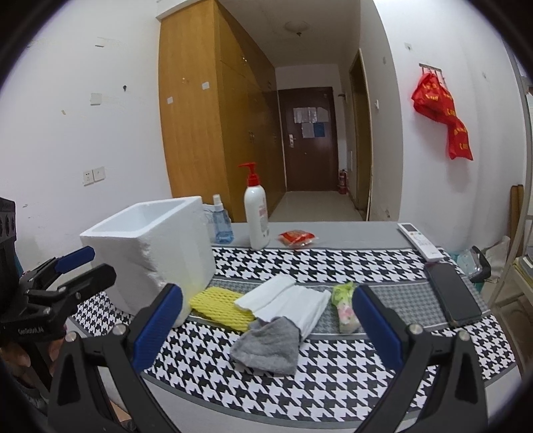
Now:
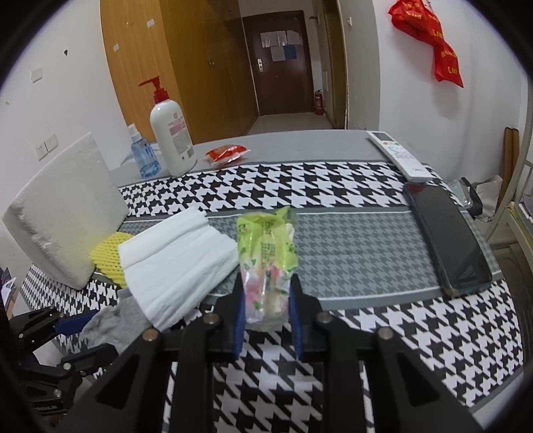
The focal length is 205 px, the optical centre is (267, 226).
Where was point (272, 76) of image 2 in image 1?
[301, 152]
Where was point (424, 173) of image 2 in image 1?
[438, 254]
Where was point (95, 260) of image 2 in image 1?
[196, 306]
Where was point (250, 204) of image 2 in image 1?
[328, 279]
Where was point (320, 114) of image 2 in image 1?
[343, 193]
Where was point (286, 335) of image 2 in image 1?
[368, 351]
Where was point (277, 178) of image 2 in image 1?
[341, 261]
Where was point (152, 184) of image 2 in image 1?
[230, 251]
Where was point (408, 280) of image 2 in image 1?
[428, 320]
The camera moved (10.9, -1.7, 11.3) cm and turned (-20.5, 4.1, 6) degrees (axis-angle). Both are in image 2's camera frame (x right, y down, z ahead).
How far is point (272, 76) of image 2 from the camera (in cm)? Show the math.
In image 1: (301, 152)
Lens distortion: too large to triangulate
Depth by eye ≈ 287.5 cm
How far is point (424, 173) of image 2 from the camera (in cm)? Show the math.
In image 1: (438, 254)
Lens distortion: too large to triangulate
Depth by eye ≈ 23.2 cm
